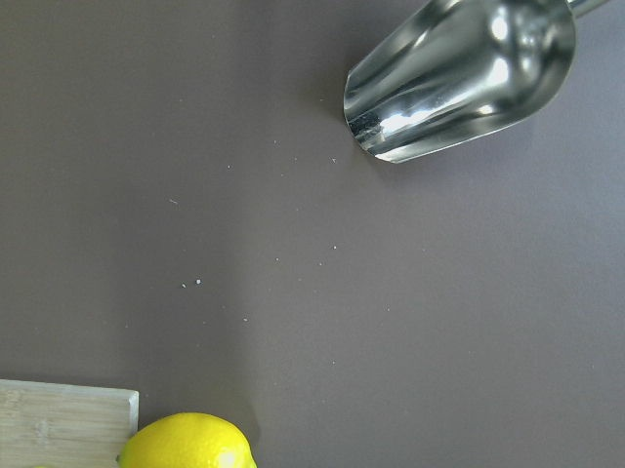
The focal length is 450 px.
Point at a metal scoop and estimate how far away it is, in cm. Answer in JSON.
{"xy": [459, 73], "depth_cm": 29.7}
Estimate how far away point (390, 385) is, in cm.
34.4
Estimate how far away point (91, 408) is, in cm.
32.9
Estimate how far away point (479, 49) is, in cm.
29.5
